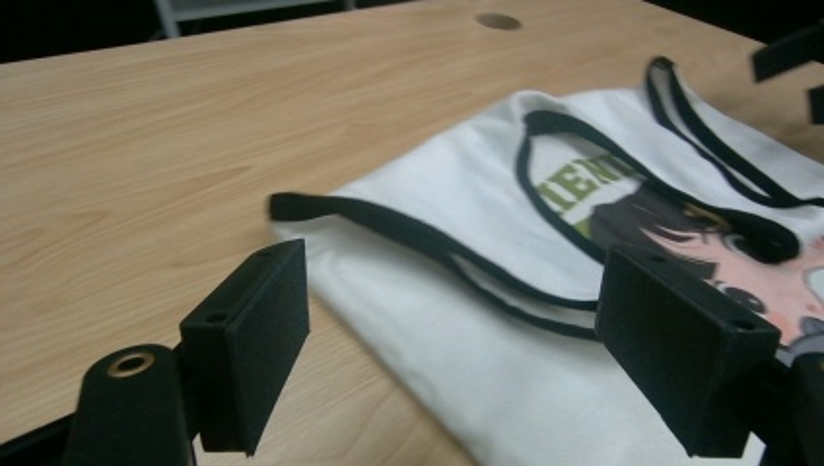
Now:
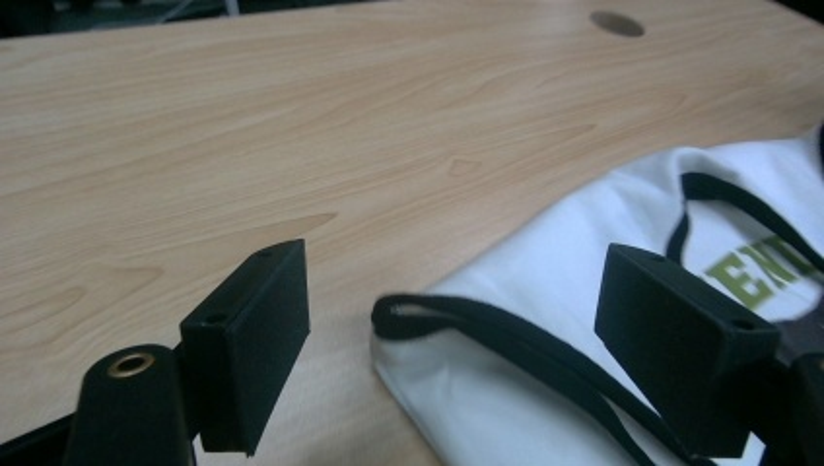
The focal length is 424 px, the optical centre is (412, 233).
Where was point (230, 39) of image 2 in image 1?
[162, 56]
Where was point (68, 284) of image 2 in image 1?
[29, 227]
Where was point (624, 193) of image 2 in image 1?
[480, 129]
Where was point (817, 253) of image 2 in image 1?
[637, 161]
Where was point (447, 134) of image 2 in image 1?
[346, 108]
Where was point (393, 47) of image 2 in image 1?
[303, 52]
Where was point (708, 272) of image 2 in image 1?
[549, 179]
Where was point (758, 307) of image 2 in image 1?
[586, 197]
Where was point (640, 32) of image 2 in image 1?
[518, 26]
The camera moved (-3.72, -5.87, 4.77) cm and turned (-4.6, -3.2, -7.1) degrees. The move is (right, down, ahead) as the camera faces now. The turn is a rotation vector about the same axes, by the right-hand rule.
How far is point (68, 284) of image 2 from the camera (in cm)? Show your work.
Same point in image 1: (29, 227)
Lens distortion: small
With the camera's turn undone = (29, 227) rotated by (4.6, 3.2, 7.1) degrees = (72, 150)
Disparity in y = 150 - 284 = -134 px
Pixels from centre = 150 - 233 = -83 px
Depth = (focal length × move down - pixels from centre × move ahead) / disparity = (424 × (-5.87) - (-83) × 4.77) / (-134) = (-2488.88 - (-395.91)) / (-134) = -2092.97 / (-134) = 15.6 cm
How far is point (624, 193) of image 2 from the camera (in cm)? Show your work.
Same point in image 1: (480, 129)
Lens distortion: small
With the camera's turn undone = (480, 129) rotated by (4.6, 3.2, 7.1) degrees = (521, 102)
Disparity in x = 521 - 624 = -103 px
Pixels from centre = 521 - 412 = 109 px
Depth = (focal length × move right - pixels from centre × move ahead) / disparity = (424 × (-3.72) - 109 × 4.77) / (-103) = (-1577.28 - 519.93) / (-103) = -2097.21 / (-103) = 20.4 cm
